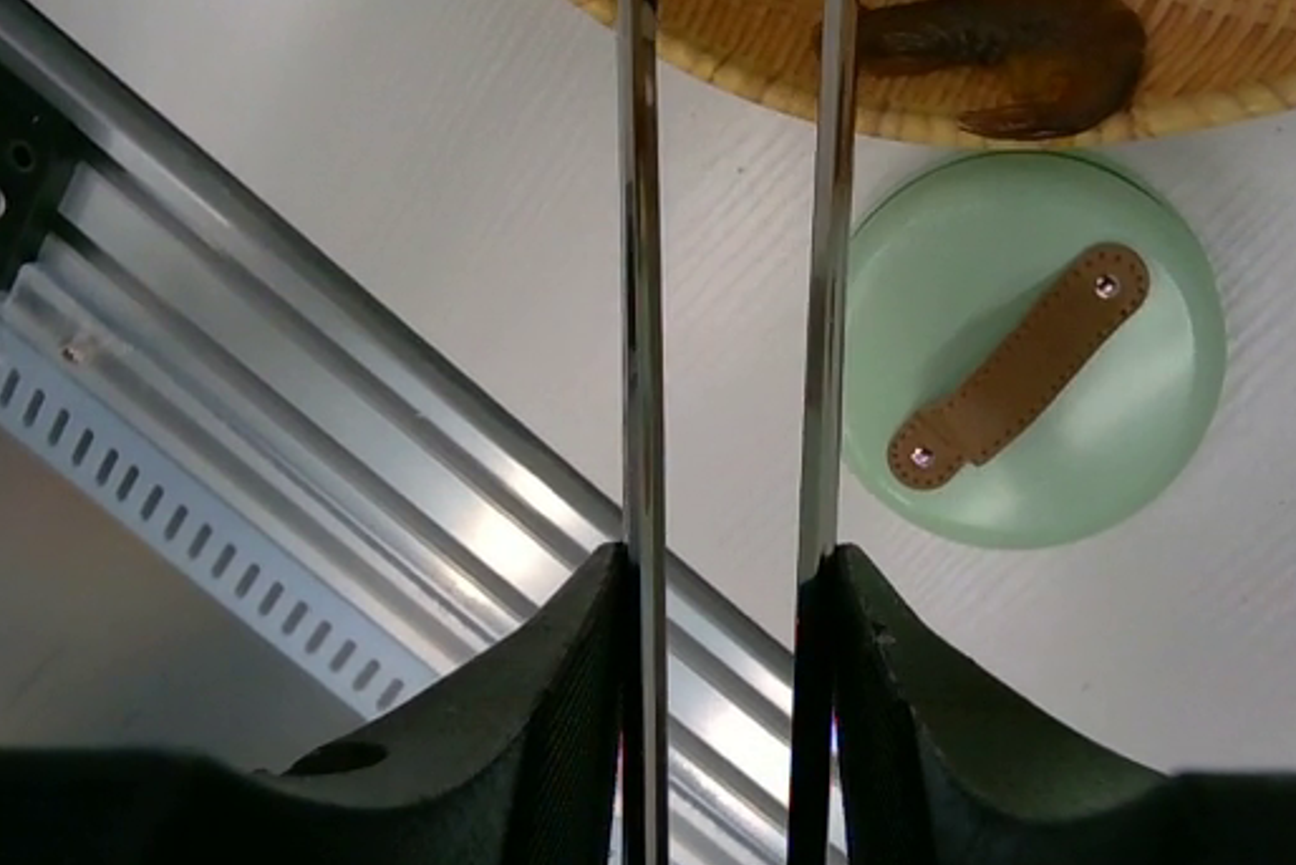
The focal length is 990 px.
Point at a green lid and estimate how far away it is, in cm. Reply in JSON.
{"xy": [964, 248], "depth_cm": 24.7}
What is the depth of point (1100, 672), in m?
0.30
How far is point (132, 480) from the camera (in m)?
0.35
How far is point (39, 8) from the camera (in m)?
0.30
